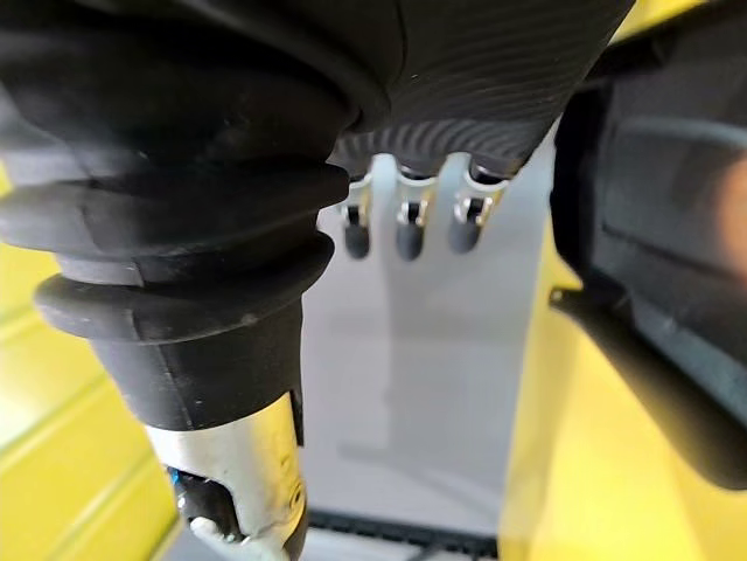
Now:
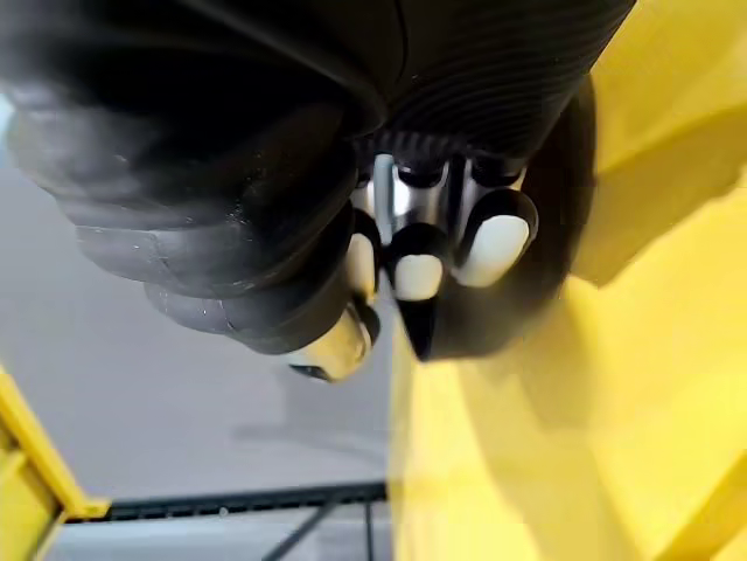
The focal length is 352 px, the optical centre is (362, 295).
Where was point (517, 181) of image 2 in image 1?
on the gripper
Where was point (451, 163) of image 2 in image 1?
on the gripper
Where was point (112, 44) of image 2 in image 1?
on the gripper
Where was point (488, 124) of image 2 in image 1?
on the gripper
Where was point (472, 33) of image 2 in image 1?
on the gripper
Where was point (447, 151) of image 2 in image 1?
on the gripper
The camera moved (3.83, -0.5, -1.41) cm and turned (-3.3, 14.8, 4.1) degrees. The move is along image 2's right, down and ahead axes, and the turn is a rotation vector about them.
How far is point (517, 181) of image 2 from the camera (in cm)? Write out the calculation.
Same point in image 1: it moves with the camera, so can't triangulate
Estimated depth ≈ 10.6 cm
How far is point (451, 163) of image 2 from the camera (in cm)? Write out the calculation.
Same point in image 1: it moves with the camera, so can't triangulate
Estimated depth ≈ 10.7 cm
